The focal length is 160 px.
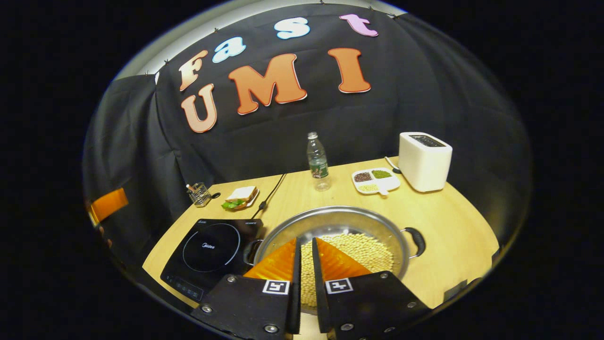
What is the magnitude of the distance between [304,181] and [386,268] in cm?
47.8

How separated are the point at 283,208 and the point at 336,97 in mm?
579

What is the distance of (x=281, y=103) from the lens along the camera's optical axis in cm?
62.6

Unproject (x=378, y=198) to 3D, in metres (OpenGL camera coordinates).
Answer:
(0.220, -0.083, -0.399)

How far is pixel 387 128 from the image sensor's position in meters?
0.63

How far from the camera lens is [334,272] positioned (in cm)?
8.1

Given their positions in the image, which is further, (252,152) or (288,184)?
(252,152)

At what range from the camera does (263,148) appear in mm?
743

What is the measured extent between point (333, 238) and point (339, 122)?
56.7 centimetres

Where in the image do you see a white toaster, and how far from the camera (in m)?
(423, 161), 0.304 m

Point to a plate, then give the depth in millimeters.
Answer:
(253, 199), 529 millimeters

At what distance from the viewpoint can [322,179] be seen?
0.50 m

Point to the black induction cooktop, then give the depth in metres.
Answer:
(207, 255), 0.254 metres

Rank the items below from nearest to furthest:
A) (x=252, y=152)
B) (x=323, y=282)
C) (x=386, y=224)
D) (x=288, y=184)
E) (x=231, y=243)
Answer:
(x=323, y=282), (x=386, y=224), (x=231, y=243), (x=288, y=184), (x=252, y=152)

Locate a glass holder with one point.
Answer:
(198,194)

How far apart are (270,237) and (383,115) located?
726 millimetres

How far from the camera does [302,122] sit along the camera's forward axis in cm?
66.7

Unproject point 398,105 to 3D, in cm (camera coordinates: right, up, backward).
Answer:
(47.1, 38.3, -55.8)

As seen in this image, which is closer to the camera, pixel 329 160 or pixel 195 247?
pixel 195 247

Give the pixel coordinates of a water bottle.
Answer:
(318,163)

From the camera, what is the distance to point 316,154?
47.1 centimetres

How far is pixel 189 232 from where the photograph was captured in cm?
33.5
